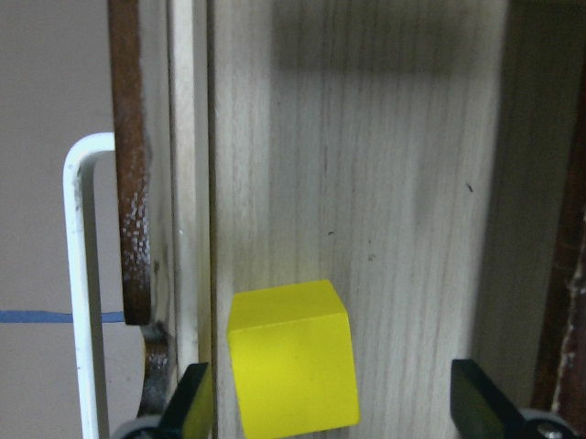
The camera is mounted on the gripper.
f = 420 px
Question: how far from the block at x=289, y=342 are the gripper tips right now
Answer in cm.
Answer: Something like 1.8 cm.

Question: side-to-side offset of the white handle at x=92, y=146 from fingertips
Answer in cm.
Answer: 9.0 cm left, approximately.

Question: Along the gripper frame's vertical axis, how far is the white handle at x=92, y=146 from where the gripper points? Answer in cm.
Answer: You'd move 8.5 cm up.

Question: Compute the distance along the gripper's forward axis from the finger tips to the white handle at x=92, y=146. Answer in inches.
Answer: 0.4 in forward.

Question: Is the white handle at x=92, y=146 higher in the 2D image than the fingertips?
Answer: Yes.

